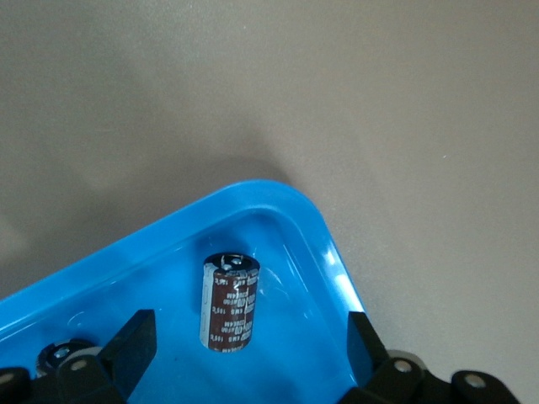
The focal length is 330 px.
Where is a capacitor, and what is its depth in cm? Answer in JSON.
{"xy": [231, 273], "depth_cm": 16.3}
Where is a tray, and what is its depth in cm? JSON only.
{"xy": [292, 362], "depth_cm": 21.3}
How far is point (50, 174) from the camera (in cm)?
17.0
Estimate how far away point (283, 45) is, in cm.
16.8
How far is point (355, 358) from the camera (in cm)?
13.6
